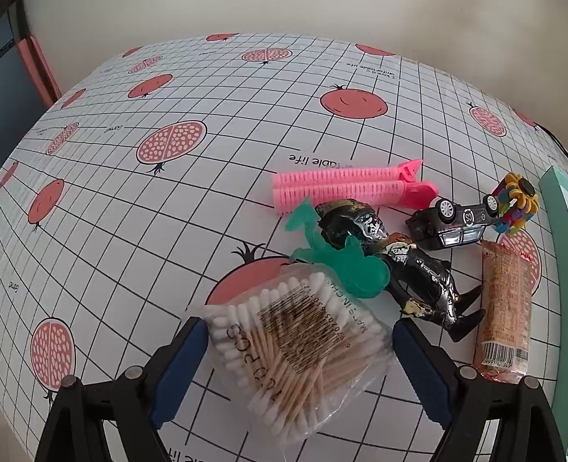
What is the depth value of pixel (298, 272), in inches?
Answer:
4.6 in
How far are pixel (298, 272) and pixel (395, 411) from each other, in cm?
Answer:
9.3 cm
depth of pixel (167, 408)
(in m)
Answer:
0.063 m
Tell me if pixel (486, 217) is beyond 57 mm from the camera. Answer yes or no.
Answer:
Yes
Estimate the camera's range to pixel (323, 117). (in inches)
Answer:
8.6 in
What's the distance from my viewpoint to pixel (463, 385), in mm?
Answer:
54 mm
